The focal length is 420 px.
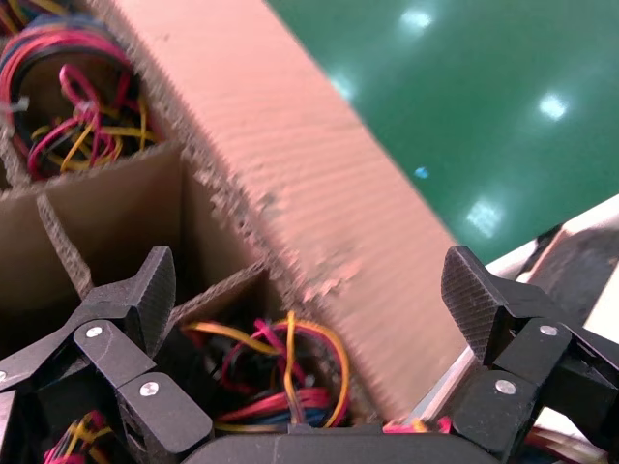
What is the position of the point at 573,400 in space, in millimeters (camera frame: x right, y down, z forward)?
(60, 39, 100)

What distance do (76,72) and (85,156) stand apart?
0.046m

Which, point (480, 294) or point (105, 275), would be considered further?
point (105, 275)

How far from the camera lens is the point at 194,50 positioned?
241 millimetres

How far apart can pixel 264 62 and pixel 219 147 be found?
0.095 metres

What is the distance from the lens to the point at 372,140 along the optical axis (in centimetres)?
28.1

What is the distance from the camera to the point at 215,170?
205 millimetres

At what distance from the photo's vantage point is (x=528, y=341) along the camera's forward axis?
0.098 m

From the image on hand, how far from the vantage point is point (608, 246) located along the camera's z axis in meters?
0.299

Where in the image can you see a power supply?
(272, 377)

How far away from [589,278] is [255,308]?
22.7cm

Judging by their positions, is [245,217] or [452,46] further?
[452,46]

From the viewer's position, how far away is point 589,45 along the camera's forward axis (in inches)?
15.17

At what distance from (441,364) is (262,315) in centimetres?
8.5

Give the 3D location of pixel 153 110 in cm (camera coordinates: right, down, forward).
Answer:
(-8.6, -6.6, 22.6)

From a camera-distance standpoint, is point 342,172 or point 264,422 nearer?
point 264,422

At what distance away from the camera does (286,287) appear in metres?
0.188

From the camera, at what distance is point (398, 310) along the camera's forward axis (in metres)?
0.201
